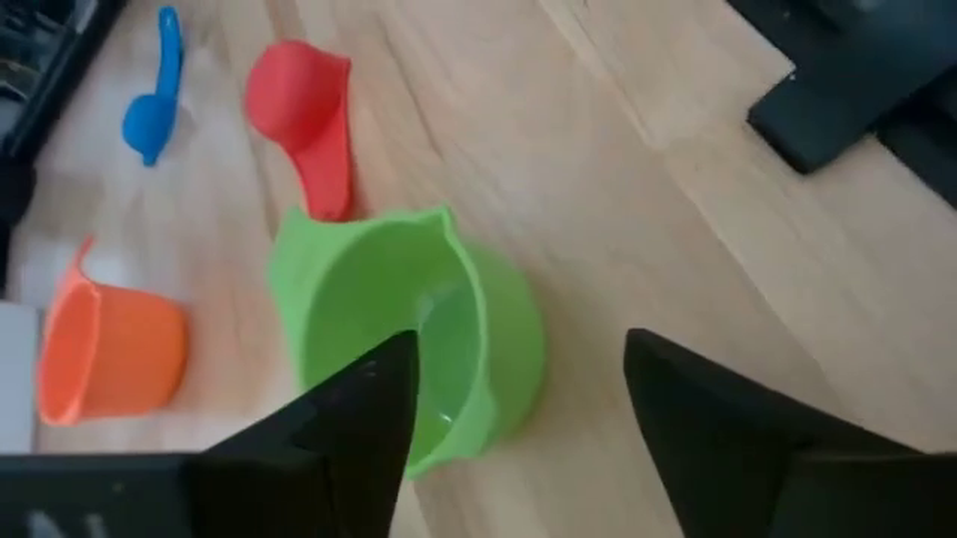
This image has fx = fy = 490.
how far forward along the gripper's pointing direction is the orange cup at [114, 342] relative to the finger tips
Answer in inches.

5.6 inches

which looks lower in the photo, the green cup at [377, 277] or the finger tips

the finger tips

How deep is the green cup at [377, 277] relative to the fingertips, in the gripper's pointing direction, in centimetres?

6.6 centimetres

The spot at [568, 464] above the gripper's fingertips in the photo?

no

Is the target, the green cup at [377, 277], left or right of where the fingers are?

left

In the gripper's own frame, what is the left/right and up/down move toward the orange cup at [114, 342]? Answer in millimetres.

left by 218 millimetres; down by 73 millimetres

